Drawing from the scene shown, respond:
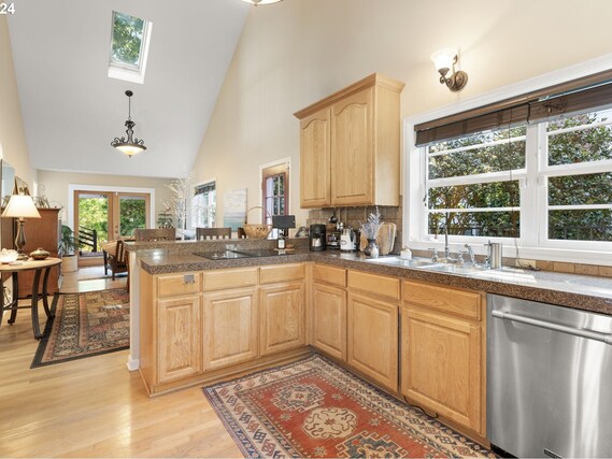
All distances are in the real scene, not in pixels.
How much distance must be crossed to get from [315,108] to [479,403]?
9.23ft

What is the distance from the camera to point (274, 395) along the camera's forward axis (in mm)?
2366

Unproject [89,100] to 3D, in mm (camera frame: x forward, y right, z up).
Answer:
(6446, -4048, 2418)

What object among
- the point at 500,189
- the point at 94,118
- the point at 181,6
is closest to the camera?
the point at 500,189

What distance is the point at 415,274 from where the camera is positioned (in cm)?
209

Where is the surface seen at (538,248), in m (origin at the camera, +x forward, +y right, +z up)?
(2.17, 1.49, -0.12)

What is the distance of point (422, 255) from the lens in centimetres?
287

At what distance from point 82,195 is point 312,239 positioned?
8.05 meters

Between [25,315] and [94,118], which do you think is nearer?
[25,315]

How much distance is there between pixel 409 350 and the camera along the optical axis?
2.15 meters

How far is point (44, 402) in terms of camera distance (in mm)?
2272

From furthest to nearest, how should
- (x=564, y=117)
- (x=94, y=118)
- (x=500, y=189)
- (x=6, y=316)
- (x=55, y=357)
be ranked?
(x=94, y=118), (x=6, y=316), (x=55, y=357), (x=500, y=189), (x=564, y=117)

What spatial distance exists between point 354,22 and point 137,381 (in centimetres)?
386

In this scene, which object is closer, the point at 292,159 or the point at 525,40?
the point at 525,40

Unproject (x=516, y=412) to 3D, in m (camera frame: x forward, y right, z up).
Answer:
(1.65, 1.03, -0.89)

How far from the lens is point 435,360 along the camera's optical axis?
1999 mm

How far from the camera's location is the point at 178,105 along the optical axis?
7.10m

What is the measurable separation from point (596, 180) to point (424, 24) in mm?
1766

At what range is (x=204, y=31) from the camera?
596cm

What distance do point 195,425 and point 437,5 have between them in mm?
3454

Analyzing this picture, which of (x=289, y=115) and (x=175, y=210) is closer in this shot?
(x=289, y=115)

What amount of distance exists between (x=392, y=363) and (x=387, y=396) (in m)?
0.26

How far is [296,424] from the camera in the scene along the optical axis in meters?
2.03
